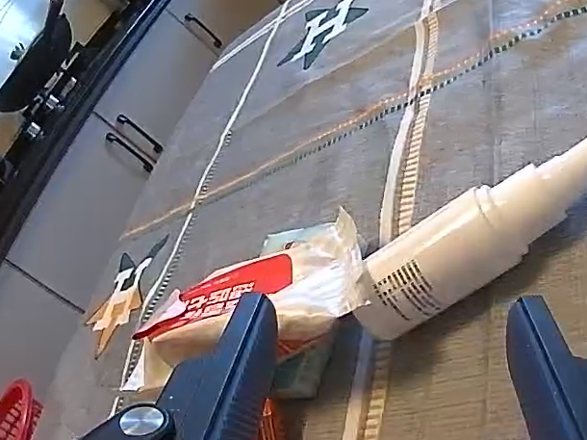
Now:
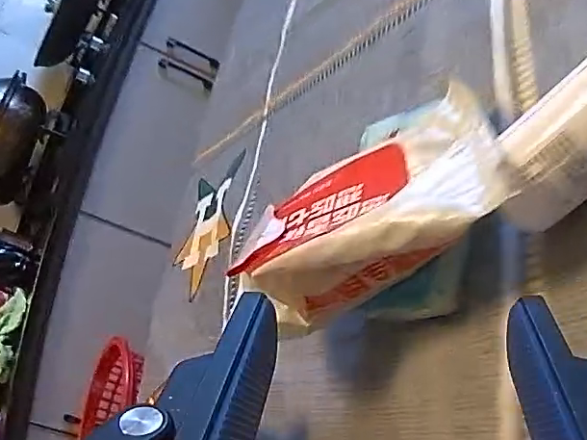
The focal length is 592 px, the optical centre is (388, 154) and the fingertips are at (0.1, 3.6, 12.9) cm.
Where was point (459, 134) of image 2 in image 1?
[339, 254]
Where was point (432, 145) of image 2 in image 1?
[315, 260]
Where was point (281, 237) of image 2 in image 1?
[181, 315]
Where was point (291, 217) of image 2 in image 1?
[192, 301]
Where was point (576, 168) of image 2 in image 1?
[419, 293]
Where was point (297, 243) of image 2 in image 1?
[193, 321]
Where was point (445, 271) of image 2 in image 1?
[310, 361]
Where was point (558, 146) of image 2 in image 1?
[407, 273]
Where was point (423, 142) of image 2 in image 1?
[309, 256]
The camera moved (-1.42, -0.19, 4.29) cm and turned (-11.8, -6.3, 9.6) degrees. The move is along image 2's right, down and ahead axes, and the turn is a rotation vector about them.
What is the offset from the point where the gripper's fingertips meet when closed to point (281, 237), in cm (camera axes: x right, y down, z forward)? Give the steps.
In image 1: (181, 315)
Lens distortion: too large to triangulate
Depth by eye ≈ 19.0 cm
Right of the camera = (x − centre x) × depth ÷ focal length = (281 − 388) × 19.0 ÷ 592 = -3.4 cm
Down from the camera = (y − centre y) × depth ÷ focal length = (237 − 154) × 19.0 ÷ 592 = 2.7 cm
Offset = (right, down, depth) − fingertips = (-3.4, 2.7, 19.0) − (0.1, 3.6, 12.9) = (-3.5, -0.9, 6.1) cm
Between the fingers? no
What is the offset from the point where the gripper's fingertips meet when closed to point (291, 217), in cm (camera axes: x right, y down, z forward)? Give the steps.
In image 1: (192, 301)
Lens distortion: too large to triangulate
Depth by eye ≈ 19.8 cm
Right of the camera = (x − centre x) × depth ÷ focal length = (291 − 388) × 19.8 ÷ 592 = -3.2 cm
Down from the camera = (y − centre y) × depth ÷ focal length = (217 − 154) × 19.8 ÷ 592 = 2.1 cm
Offset = (right, down, depth) − fingertips = (-3.2, 2.1, 19.8) − (0.1, 3.6, 12.9) = (-3.3, -1.5, 6.9) cm
Between the fingers? no
